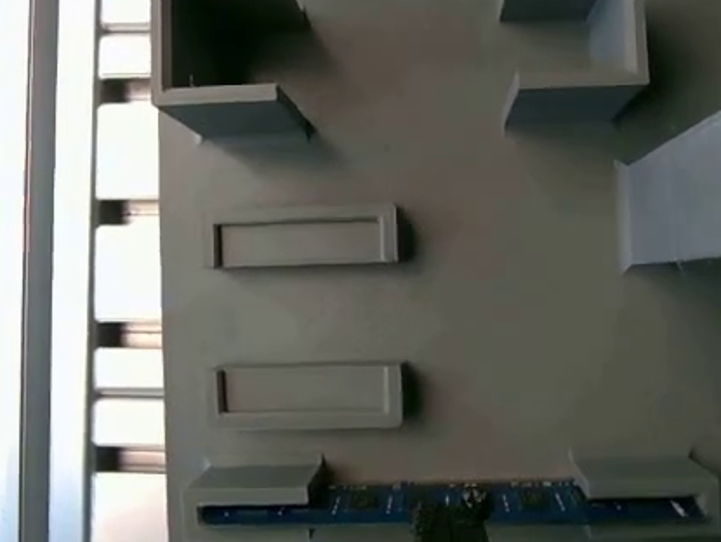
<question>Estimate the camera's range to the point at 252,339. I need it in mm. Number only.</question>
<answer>214</answer>
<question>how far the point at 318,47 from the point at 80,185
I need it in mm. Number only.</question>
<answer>89</answer>
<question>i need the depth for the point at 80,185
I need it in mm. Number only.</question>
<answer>228</answer>
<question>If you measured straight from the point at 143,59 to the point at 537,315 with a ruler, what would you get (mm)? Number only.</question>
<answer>149</answer>
